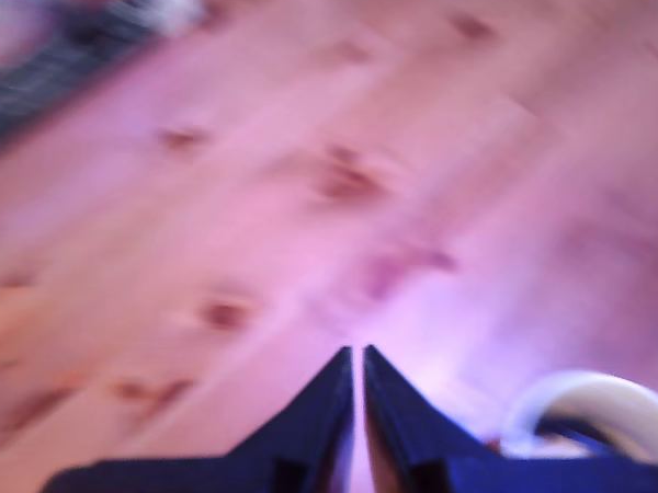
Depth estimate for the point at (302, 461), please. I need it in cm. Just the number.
7.5
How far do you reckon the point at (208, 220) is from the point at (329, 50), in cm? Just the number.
18.7
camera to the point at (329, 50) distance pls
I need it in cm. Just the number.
42.6
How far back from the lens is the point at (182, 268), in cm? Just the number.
33.3
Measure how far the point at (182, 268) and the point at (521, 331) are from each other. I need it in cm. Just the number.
22.1
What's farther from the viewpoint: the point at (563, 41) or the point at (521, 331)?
point at (563, 41)
